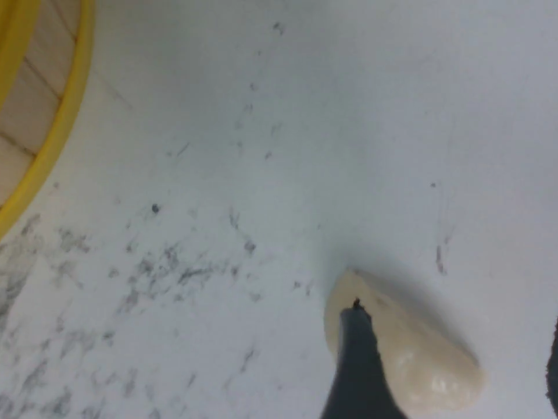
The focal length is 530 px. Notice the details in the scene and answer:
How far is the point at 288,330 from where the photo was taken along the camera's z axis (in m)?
0.16

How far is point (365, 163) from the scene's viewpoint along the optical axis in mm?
166

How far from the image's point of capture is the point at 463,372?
0.16 meters

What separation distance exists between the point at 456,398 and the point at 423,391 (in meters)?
0.01

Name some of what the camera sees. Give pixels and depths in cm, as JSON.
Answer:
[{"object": "dumpling", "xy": [414, 355], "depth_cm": 16.0}]

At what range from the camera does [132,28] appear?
0.16 metres

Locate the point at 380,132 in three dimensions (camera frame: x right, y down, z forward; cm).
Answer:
(3.1, -2.4, 16.7)

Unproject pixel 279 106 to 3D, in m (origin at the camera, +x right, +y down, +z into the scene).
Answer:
(0.000, -0.032, 0.164)

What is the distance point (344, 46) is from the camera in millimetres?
172

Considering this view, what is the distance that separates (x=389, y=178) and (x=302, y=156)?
2.8 centimetres

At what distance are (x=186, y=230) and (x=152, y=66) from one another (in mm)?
52

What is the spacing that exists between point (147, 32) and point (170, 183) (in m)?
0.05

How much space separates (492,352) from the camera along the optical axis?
0.540ft

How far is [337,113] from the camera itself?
166 millimetres

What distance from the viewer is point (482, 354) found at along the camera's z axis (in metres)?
0.16
